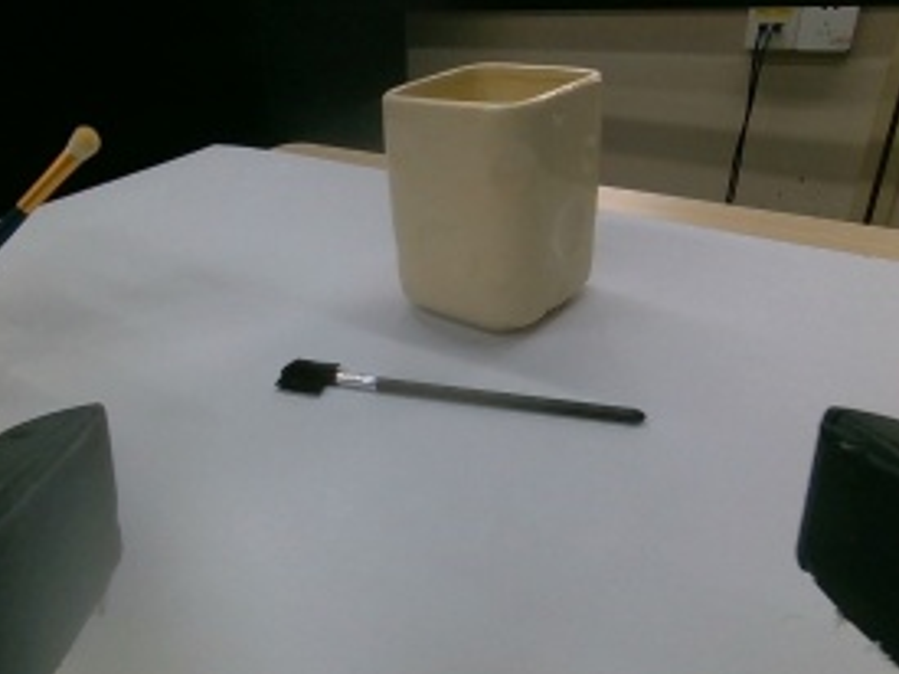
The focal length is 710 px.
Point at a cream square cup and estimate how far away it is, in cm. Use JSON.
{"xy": [491, 125], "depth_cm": 28.9}
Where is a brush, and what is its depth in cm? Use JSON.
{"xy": [308, 374], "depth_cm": 33.3}
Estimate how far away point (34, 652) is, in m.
0.070
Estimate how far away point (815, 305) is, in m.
0.346
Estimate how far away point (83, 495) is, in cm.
8.0
